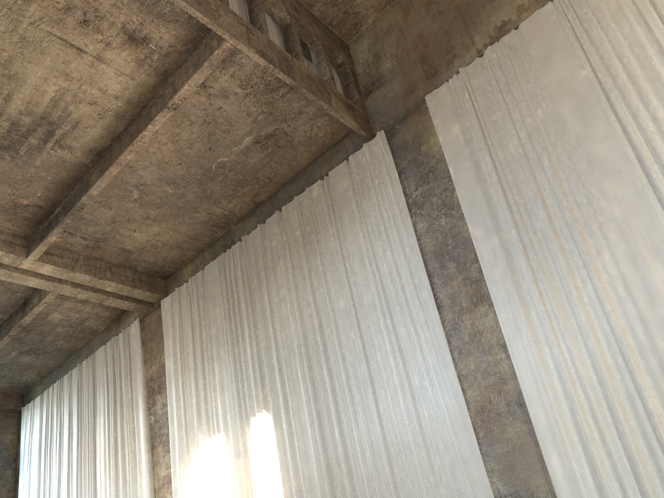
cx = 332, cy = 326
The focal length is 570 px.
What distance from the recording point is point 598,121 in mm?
8166

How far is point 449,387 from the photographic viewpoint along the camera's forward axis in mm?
8927

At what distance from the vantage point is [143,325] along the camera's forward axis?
1595cm

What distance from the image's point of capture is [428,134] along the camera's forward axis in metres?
10.4

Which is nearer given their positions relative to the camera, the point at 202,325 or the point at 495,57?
the point at 495,57

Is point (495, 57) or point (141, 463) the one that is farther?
point (141, 463)

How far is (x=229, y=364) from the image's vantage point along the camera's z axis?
41.7 feet

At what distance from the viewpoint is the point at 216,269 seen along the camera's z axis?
45.3ft

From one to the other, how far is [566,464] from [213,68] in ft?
26.3

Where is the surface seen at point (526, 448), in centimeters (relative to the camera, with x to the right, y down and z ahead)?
(276, 173, 806)

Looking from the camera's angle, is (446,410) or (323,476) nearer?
(446,410)

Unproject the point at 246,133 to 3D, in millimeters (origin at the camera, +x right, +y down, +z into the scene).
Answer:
(-1716, -3838, 11381)

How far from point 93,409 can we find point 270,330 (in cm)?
754

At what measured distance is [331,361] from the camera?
10768 millimetres

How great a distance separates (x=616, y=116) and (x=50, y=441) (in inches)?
692

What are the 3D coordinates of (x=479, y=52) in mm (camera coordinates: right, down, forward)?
(2603, -4822, 10057)

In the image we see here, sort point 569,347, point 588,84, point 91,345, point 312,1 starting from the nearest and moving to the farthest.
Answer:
point 569,347, point 588,84, point 312,1, point 91,345

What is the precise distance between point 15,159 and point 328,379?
730cm

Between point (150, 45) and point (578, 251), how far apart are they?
7425mm

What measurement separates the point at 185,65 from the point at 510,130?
216 inches

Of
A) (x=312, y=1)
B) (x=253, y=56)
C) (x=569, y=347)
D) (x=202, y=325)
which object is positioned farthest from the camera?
(x=202, y=325)

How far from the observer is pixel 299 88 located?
9.90m

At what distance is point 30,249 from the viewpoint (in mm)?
12780
